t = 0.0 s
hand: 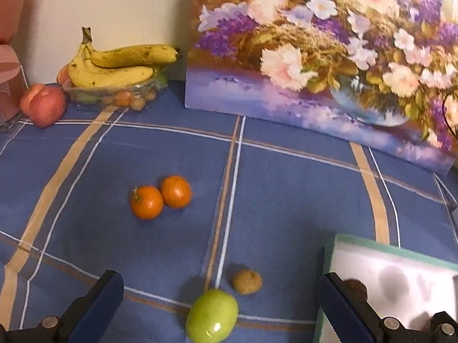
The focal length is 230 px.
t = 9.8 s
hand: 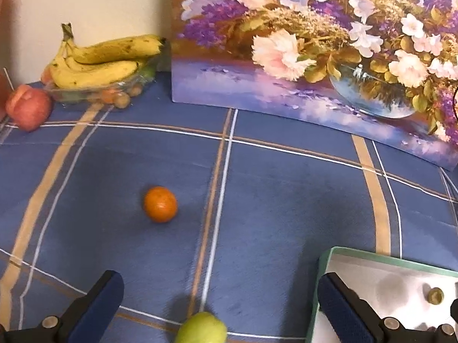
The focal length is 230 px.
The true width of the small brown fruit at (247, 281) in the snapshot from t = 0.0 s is 28 mm.
